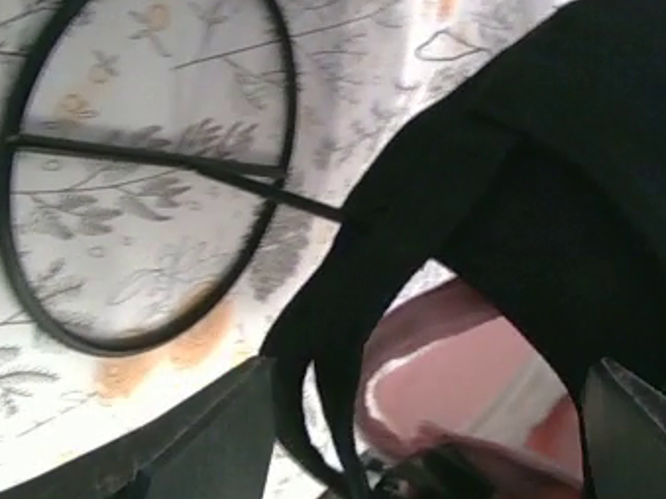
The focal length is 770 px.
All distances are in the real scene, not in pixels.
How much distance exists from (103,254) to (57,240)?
21 mm

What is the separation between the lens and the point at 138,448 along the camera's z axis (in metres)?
0.10

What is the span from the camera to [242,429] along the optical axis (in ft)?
0.41

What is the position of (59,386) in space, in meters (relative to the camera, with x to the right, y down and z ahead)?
(-0.089, 0.045, 0.266)

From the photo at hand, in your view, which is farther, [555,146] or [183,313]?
[183,313]

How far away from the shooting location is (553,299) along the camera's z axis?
0.545 feet

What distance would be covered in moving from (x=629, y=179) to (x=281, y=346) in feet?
0.30

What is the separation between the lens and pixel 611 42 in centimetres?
18.3

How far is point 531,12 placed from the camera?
1.921 ft

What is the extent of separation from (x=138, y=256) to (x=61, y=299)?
0.03 metres

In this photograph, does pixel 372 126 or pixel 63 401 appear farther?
pixel 372 126

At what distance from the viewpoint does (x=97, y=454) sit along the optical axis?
9.9 cm

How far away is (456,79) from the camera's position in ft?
1.62

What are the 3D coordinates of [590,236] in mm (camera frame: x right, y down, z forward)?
(58, -3, 166)

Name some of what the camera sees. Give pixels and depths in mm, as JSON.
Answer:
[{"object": "pink hat", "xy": [443, 378], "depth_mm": 196}]

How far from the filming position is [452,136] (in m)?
0.18

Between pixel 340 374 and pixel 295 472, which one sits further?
pixel 295 472

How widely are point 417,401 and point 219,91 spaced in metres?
0.15
